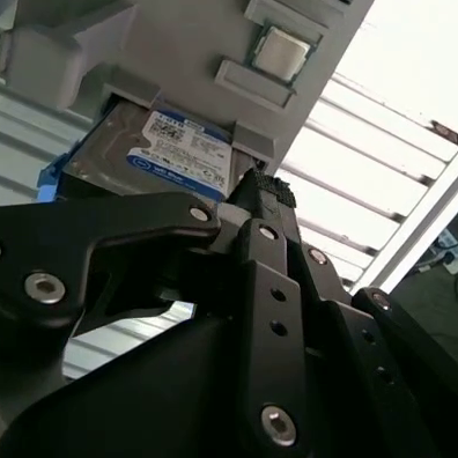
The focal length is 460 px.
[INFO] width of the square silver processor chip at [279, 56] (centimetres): 3.4
